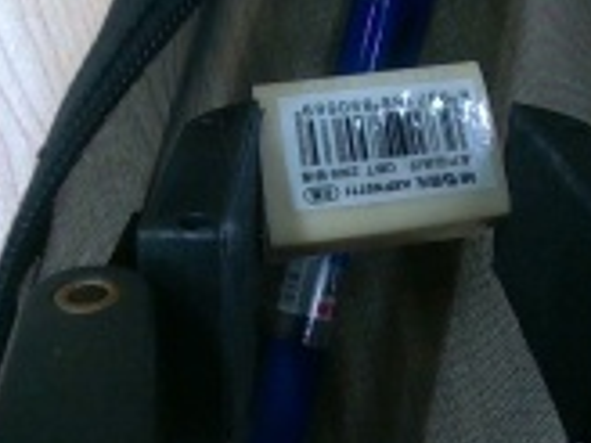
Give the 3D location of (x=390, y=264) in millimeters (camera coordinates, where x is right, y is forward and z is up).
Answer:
(19, 162, -8)

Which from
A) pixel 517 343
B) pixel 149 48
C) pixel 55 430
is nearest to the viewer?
pixel 55 430

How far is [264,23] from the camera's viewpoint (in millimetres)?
160

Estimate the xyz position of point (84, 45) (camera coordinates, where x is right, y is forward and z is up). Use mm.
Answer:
(-43, 156, 36)

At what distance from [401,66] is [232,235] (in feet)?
0.308

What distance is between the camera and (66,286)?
0.072m

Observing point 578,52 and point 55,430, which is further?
point 578,52

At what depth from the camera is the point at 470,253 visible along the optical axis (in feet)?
0.536

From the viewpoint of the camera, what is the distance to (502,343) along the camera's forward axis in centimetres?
16.4

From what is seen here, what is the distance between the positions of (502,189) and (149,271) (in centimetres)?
4.8

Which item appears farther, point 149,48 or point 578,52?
point 578,52

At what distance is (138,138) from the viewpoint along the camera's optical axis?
0.154 metres

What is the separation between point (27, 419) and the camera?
5.7cm

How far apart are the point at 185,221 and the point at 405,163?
36 millimetres

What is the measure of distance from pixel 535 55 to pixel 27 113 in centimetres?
10.7

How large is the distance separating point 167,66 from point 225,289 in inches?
3.58

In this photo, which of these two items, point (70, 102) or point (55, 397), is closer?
point (55, 397)

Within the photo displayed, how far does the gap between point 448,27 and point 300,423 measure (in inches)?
3.39

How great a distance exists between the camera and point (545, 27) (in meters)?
0.167

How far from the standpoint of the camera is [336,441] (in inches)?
6.27

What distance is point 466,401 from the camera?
0.163 metres

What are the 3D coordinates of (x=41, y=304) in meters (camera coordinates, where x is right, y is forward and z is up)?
(-0.022, 0.070, -0.007)

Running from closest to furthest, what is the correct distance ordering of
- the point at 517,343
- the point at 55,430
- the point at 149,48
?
1. the point at 55,430
2. the point at 149,48
3. the point at 517,343
